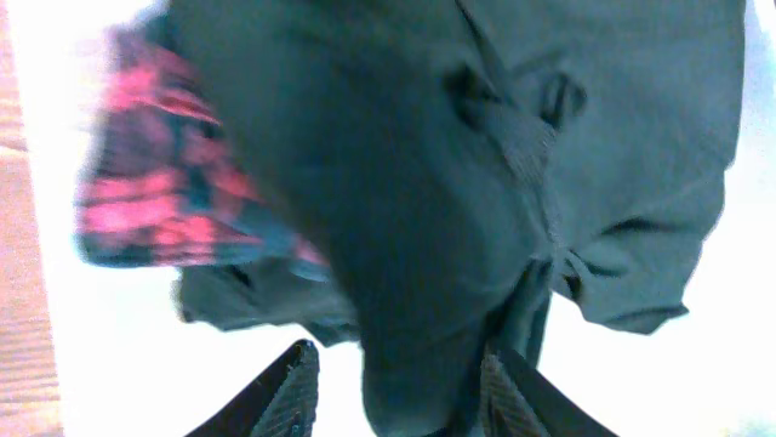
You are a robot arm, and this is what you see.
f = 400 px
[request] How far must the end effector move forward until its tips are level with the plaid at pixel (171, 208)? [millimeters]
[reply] 85 millimeters
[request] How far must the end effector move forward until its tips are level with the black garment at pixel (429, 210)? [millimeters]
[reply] 67 millimeters
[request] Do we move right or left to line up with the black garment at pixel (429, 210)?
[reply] Right
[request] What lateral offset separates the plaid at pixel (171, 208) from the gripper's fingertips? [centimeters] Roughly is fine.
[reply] Left by 10 centimeters
